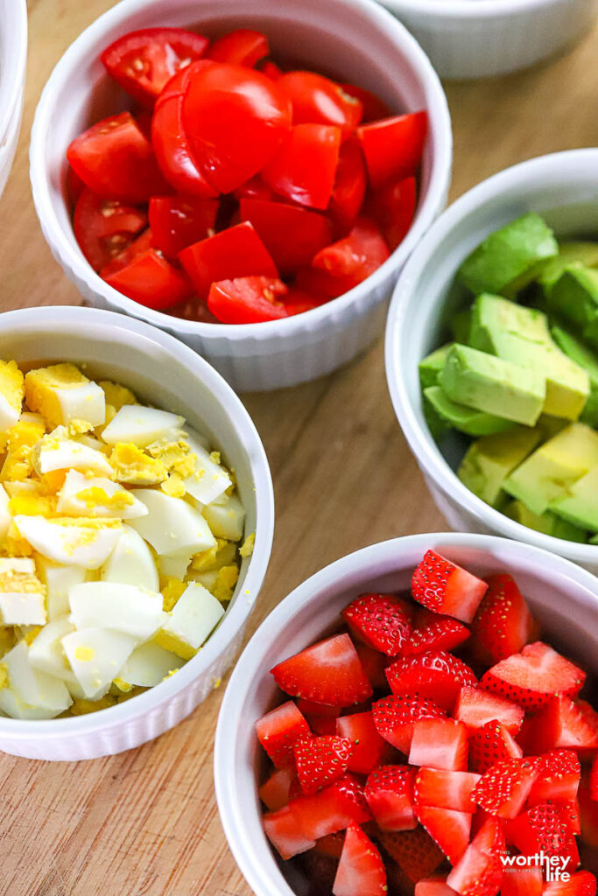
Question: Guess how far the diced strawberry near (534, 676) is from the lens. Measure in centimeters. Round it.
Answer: about 31cm

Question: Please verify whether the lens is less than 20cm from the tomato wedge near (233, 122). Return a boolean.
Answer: false

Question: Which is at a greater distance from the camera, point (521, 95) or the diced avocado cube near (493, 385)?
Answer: point (521, 95)

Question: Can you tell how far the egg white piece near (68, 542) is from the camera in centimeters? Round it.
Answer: about 30cm

